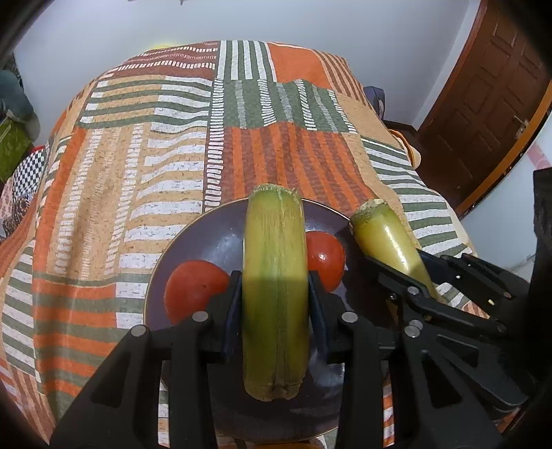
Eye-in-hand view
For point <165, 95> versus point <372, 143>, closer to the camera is point <165, 95>.
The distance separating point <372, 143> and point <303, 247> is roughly 273 mm.
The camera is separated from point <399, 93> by 1298 mm.
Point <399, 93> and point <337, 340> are 1935 mm apart.
